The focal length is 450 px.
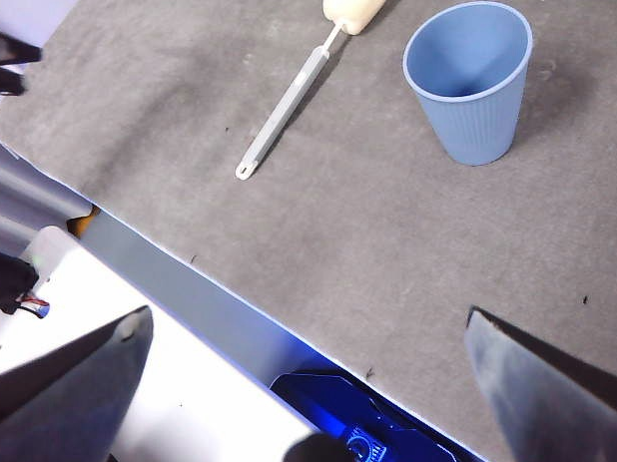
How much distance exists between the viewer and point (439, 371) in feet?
1.108

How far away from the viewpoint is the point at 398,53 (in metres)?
0.467

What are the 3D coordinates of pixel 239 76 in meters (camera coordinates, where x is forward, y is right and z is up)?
(0.553, -0.085, 0.190)

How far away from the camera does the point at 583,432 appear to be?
0.281 feet

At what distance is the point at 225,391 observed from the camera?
0.405 meters

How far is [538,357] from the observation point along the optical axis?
0.099 meters

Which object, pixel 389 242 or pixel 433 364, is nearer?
pixel 433 364

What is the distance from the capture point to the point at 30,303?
525mm

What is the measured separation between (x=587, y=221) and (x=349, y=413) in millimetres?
733

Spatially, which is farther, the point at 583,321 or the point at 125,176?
the point at 125,176

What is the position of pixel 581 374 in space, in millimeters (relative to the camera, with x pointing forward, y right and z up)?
(92, 56, -29)

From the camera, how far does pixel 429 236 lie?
38.0 cm

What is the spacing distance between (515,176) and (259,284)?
0.245m

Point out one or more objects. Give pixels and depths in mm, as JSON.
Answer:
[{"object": "brush", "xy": [290, 97], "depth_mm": 493}]

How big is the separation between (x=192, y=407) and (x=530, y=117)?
0.392m

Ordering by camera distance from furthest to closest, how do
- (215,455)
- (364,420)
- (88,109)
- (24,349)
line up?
1. (364,420)
2. (88,109)
3. (24,349)
4. (215,455)

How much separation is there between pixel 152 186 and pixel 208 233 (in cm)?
11.7

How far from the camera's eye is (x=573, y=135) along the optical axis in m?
0.362
